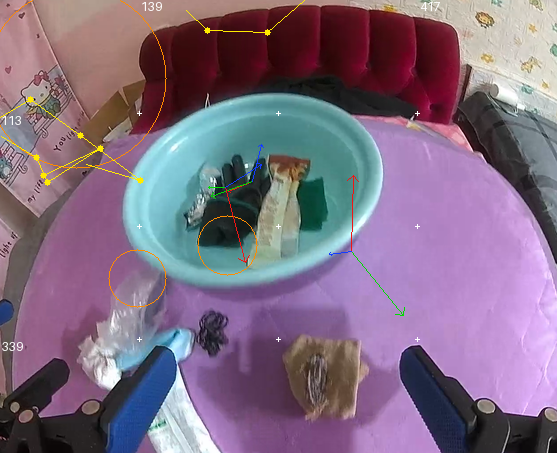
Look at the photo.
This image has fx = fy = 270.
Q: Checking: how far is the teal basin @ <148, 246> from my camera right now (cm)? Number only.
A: 22.0
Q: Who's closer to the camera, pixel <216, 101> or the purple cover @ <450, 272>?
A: purple cover @ <450, 272>
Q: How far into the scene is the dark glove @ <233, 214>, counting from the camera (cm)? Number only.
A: 29.5
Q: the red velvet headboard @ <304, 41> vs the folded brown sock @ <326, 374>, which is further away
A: red velvet headboard
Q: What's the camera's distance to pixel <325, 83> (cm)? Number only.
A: 78.5
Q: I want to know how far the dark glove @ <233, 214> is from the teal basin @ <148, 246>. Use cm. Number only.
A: 10.2
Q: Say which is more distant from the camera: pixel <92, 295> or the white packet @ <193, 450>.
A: pixel <92, 295>
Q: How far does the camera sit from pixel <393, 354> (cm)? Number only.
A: 22.3
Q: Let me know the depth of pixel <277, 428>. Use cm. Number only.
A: 20.0
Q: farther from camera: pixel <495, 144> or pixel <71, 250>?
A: pixel <495, 144>
